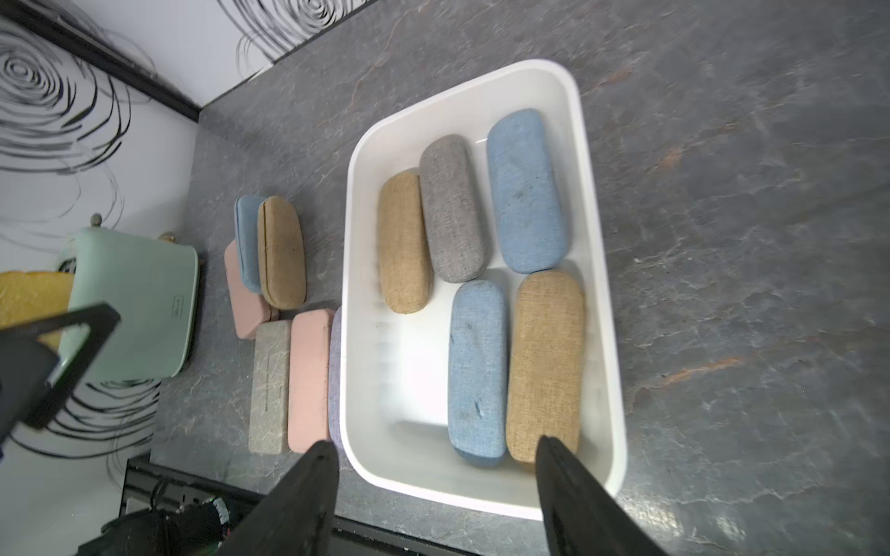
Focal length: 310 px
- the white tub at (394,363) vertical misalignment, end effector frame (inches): down 6.3
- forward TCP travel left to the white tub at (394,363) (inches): 8.8
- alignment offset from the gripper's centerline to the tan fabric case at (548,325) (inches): right 3.8 and down 2.7
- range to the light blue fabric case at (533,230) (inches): 11.5
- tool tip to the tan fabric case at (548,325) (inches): 8.0
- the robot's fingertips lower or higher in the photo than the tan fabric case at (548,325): lower
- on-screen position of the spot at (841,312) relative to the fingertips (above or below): above
